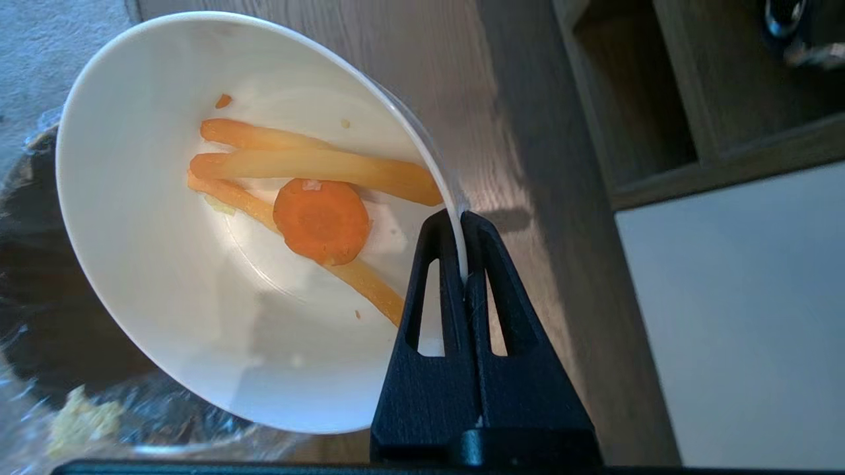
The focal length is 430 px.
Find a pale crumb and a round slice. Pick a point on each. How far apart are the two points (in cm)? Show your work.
Pale crumb: pixel (218, 205), depth ≈ 15.6 cm
Round slice: pixel (321, 218), depth ≈ 13.8 cm
Difference across the image ≈ 4.3 cm
Depth difference = 15.6 − 13.8 = 1.8 cm
Total distance = √(difference across the image² + depth difference²) = √(4.3² + 1.8²) = 4.7 cm
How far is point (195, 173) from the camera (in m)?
0.146
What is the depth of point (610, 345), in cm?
52.9
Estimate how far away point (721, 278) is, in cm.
29.7
